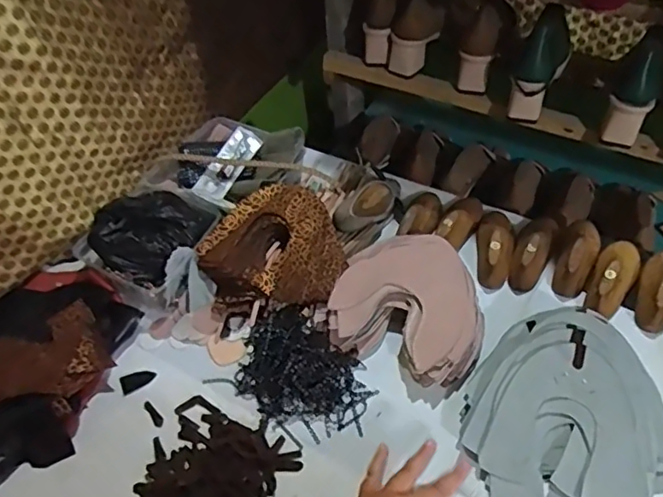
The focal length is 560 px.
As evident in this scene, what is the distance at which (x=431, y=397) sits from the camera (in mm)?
685

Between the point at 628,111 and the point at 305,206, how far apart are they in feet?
1.512

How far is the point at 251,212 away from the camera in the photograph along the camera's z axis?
2.618ft

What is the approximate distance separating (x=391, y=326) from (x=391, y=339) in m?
0.027

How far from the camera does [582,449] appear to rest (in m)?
0.595

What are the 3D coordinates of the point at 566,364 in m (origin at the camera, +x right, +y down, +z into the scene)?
(0.267, 0.131, 0.639)

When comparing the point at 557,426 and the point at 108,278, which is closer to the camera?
the point at 557,426

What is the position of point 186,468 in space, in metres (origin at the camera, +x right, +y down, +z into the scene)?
(-0.161, 0.244, 0.626)

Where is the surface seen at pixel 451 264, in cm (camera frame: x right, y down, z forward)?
(15.8, 2.1, 74.0)

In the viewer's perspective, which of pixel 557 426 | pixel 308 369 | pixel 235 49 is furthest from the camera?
pixel 235 49

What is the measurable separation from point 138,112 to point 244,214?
267 millimetres

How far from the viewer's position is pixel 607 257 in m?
0.758

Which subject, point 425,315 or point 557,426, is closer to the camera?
point 557,426

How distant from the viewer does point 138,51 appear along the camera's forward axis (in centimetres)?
85.7

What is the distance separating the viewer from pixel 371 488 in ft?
1.790

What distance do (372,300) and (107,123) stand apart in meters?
0.487

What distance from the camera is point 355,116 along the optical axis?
47.53 inches

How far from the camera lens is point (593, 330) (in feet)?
2.112

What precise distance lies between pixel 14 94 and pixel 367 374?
1.868 ft

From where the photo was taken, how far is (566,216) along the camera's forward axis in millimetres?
897

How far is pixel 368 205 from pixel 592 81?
24.84 inches

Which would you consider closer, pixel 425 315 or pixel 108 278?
pixel 425 315

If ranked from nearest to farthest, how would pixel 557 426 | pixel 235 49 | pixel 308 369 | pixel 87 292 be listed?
pixel 557 426 → pixel 308 369 → pixel 87 292 → pixel 235 49
